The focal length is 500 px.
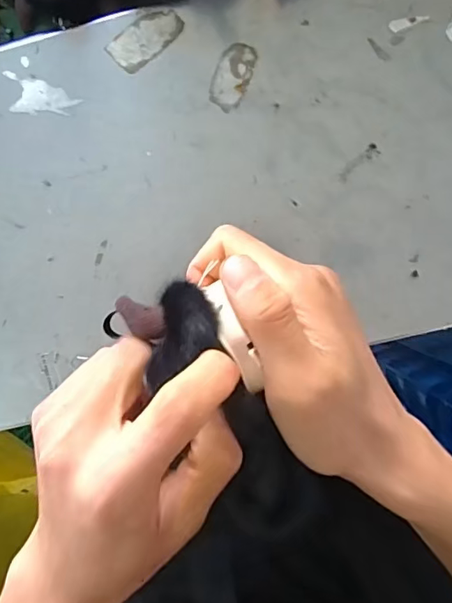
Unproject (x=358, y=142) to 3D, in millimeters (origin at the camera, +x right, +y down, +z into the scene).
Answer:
(79, -96, 300)

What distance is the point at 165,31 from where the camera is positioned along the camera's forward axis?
0.293 m

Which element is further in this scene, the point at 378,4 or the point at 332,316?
the point at 378,4

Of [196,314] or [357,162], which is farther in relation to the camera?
[357,162]

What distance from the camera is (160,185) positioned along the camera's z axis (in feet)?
0.990

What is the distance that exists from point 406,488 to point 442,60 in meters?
0.237

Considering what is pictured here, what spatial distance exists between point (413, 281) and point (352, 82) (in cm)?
12.4

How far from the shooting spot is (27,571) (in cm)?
25.0

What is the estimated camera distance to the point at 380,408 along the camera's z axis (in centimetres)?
24.2

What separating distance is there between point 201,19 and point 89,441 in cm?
25.2

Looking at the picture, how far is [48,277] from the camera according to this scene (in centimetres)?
30.4

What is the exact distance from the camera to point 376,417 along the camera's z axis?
239mm

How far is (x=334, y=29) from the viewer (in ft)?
0.970

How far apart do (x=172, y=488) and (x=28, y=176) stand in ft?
0.663

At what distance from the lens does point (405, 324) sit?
0.309 meters

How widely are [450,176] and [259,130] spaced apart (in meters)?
0.114

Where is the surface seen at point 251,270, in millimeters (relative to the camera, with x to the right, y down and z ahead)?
(10, -14, 220)

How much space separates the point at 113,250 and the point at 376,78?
0.192 m

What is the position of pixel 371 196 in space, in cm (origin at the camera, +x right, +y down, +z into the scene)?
(8.6, -6.4, 30.4)

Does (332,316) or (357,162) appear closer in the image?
(332,316)

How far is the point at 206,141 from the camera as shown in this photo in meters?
0.299
